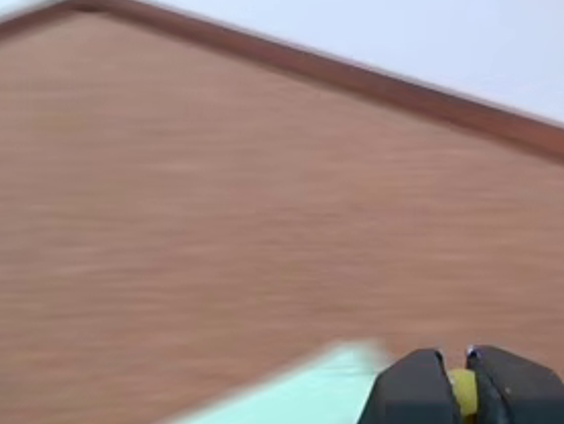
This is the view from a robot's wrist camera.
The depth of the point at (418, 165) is 0.251 meters.
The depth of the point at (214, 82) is 0.314 meters.
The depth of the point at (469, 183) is 0.239 meters.
